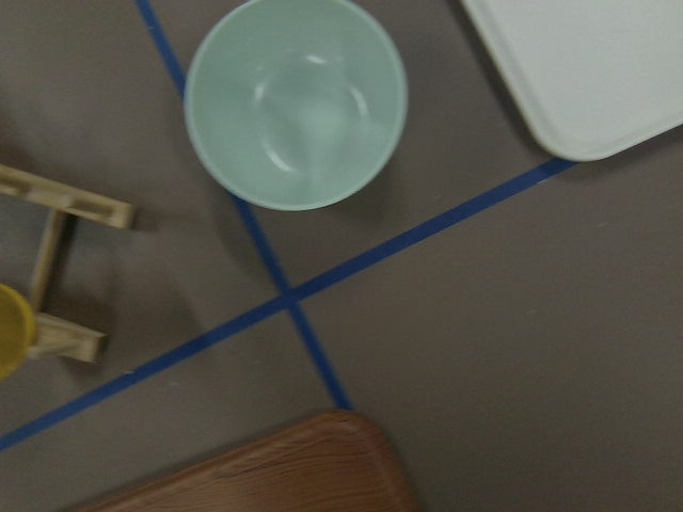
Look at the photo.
> Along the viewing direction, how far away is pixel (304, 323)?
A) 6.7 inches B) 14.3 inches
B
> what is distance of pixel (552, 257) to the camera
A) 12.9 inches B) 6.2 inches
A
> Tell me the distance between the camera and pixel (257, 451).
A) 28.7 inches B) 14.3 inches
B
> Can you tell how far pixel (520, 186) is from the camera?
A) 21.9 inches B) 13.0 inches
B
> Is pixel (413, 392) more than 6.6 inches from where the picture was taken?
A) Yes B) No
A
